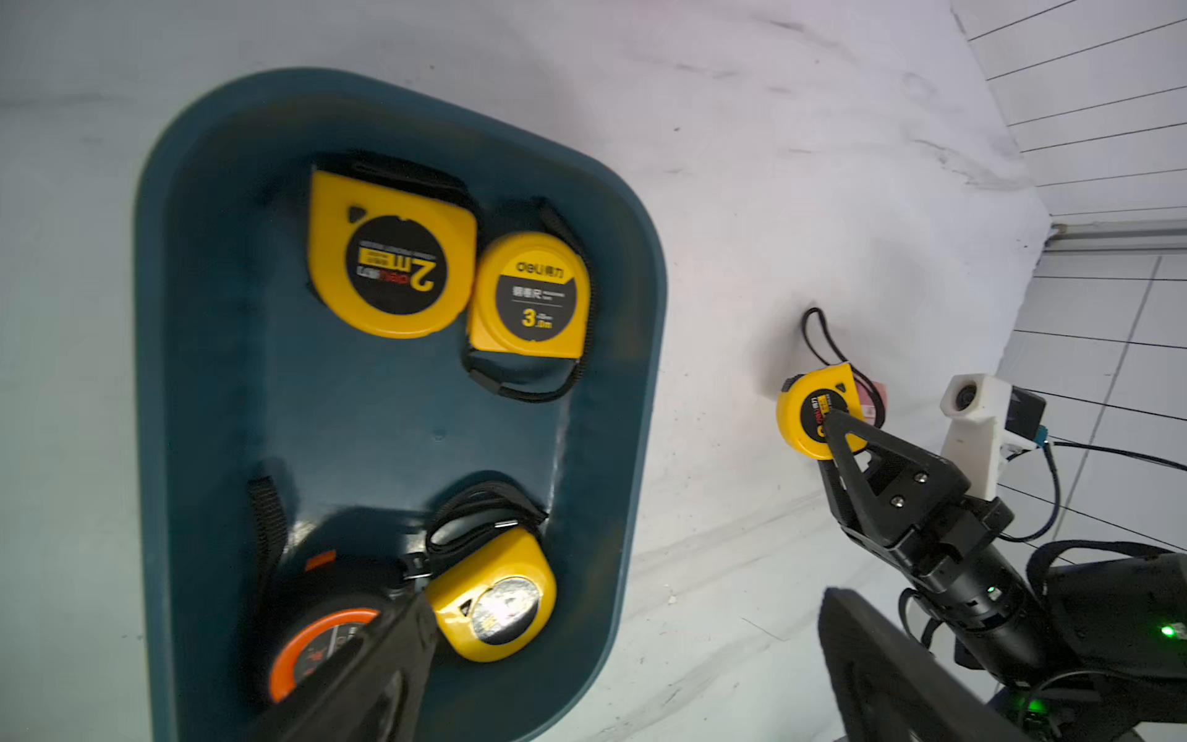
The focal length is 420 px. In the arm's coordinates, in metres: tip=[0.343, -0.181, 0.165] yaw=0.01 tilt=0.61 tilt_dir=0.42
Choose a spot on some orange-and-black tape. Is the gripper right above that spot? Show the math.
Orange-and-black tape: pixel (321, 642)
Spot straight below the gripper: (460, 418)
Gap right in the image ≈ -0.068 m
Gap up in the image ≈ -0.065 m
Image right, in the arm's axes = (cos(yaw), sin(yaw)) = (cos(0.01), sin(0.01)) = (1.000, 0.010)
Image up, in the arm's axes = (-sin(yaw), cos(yaw)) = (-0.010, 1.000)
Move = gap right * image right + gap up * image up = -0.068 * (1.000, 0.010) + (-0.065) * (-0.010, 1.000) = (-0.067, -0.066) m
New position = tip + move = (0.343, -0.181) + (-0.067, -0.066) = (0.276, -0.247) m
Length of the move = sqrt((-0.067)^2 + (-0.066)^2) = 0.094 m
Lined up (within 0.02 m)? 0.094 >= 0.02, so no
